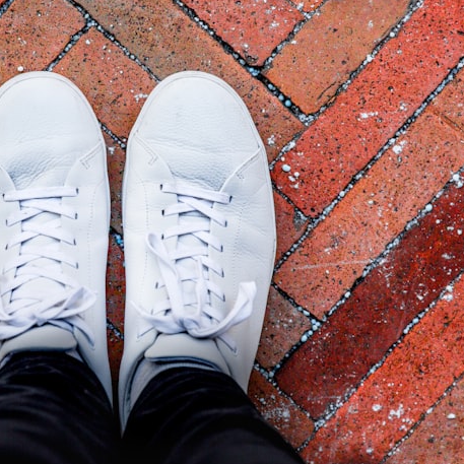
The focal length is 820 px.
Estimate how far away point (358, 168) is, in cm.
57.5
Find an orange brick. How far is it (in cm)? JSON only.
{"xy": [391, 86], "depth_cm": 57.2}
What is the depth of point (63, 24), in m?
0.578
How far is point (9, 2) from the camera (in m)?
0.577
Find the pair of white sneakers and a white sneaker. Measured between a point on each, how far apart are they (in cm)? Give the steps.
Pair of white sneakers: at (160, 229), depth ≈ 58.1 cm
White sneaker: at (195, 233), depth ≈ 58.3 cm
Offset across the image ≈ 2.5 cm
Depth offset = 58.3 - 58.1 = 0.2 cm
Straight-line distance = sqrt(offset across the image^2 + depth offset^2) = sqrt(2.5^2 + 0.2^2) = 2.5 cm
